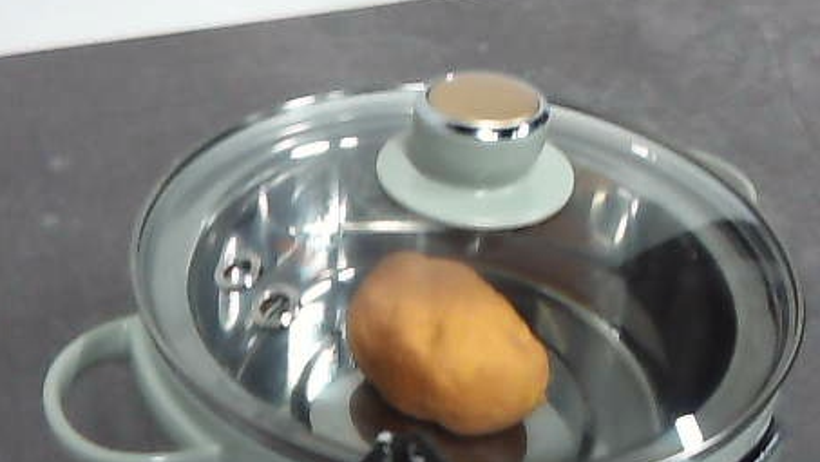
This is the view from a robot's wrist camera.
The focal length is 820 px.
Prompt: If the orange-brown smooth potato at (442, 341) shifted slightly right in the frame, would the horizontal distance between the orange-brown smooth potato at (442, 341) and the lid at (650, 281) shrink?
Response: yes

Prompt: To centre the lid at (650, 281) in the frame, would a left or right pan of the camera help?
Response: right

